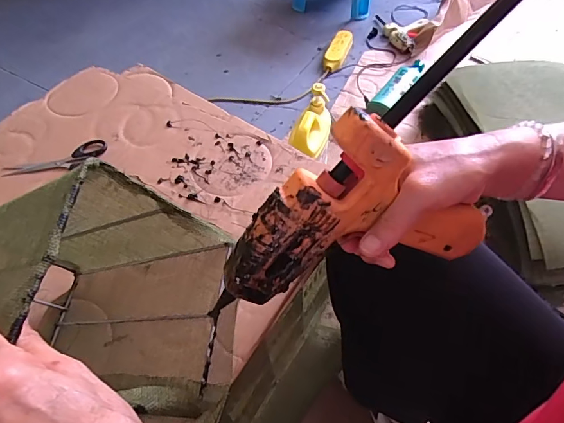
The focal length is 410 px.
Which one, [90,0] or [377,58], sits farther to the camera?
[90,0]

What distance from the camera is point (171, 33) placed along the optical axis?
1416 mm

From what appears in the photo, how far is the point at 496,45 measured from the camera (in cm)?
138.0

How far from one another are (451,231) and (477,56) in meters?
1.228

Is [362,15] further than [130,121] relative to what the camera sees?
Yes

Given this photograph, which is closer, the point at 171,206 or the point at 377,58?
the point at 171,206

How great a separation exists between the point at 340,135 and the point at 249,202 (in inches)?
12.64

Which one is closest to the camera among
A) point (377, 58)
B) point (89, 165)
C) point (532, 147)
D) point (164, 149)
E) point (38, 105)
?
point (89, 165)

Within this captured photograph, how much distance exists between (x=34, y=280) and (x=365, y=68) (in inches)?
47.81

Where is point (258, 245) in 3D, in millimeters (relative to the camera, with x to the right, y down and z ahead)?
(-16, 23, 276)

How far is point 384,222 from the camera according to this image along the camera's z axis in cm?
27.4

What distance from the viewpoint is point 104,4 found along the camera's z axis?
1.546 meters

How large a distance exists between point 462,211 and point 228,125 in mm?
425

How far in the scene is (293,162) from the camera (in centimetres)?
59.0

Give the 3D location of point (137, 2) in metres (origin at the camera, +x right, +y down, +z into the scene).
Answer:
(-0.552, -0.795, 1.552)

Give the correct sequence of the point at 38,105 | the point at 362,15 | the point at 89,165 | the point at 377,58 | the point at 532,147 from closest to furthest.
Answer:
the point at 89,165
the point at 532,147
the point at 38,105
the point at 377,58
the point at 362,15

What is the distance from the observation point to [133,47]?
138.7 centimetres

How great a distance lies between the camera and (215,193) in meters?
0.570

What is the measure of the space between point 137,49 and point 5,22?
1.764 ft

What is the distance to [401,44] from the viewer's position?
4.297 ft

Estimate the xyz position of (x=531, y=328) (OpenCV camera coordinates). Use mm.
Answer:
(273, 128, 445)

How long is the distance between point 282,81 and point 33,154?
2.577 ft

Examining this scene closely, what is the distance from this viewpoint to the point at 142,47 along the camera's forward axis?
137.7 centimetres
